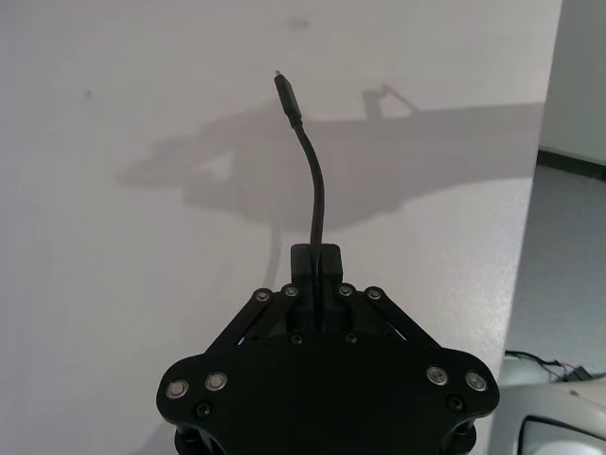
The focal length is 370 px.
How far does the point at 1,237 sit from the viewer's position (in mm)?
242
